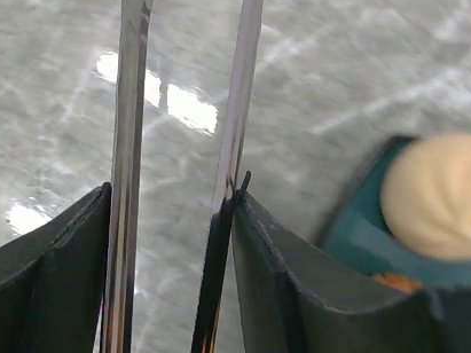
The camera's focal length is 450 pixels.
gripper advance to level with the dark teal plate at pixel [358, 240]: 2.0 centimetres
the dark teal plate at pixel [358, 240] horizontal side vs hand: right
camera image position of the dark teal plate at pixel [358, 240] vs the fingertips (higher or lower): lower
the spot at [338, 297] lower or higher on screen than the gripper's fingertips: lower
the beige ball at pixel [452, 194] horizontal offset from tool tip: right: 11.3 centimetres
